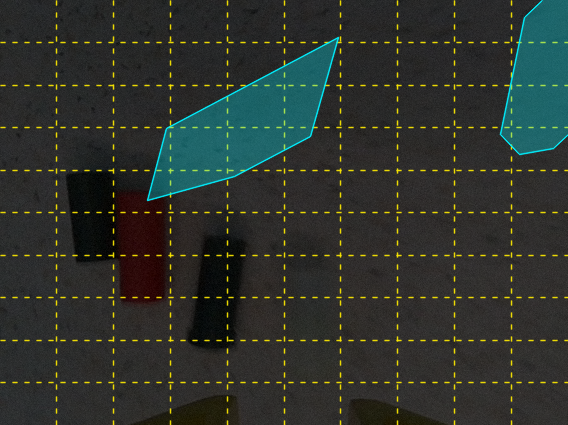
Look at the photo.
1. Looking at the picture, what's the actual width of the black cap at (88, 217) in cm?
1.5
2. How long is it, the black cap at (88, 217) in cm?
3.0
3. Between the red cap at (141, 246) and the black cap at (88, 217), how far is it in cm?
2.1
